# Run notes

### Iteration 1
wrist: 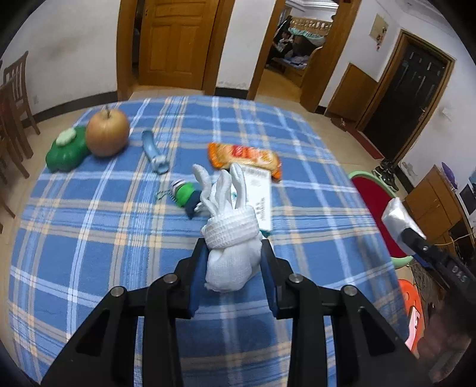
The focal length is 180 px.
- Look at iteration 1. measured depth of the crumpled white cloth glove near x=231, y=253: 10.5 cm
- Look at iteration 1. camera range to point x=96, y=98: 120.4 cm

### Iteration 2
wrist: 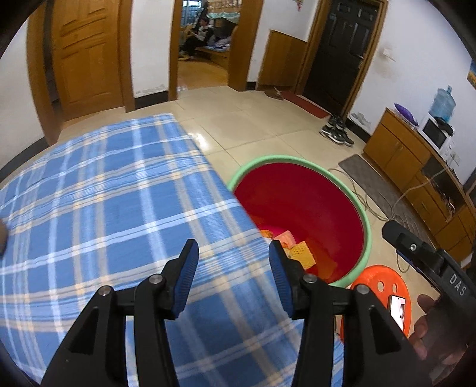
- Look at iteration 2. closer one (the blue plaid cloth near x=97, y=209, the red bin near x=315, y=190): the blue plaid cloth
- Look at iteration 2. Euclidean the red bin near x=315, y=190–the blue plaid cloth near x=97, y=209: 37.2 cm
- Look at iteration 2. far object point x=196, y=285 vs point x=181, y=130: point x=181, y=130
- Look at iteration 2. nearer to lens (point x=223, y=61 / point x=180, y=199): point x=180, y=199
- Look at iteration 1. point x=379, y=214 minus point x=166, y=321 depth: 34.3 cm
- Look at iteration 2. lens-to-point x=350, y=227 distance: 28.1 cm
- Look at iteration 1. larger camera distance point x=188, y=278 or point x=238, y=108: point x=238, y=108
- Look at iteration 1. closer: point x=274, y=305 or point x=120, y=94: point x=274, y=305
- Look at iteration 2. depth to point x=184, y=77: 217.6 cm
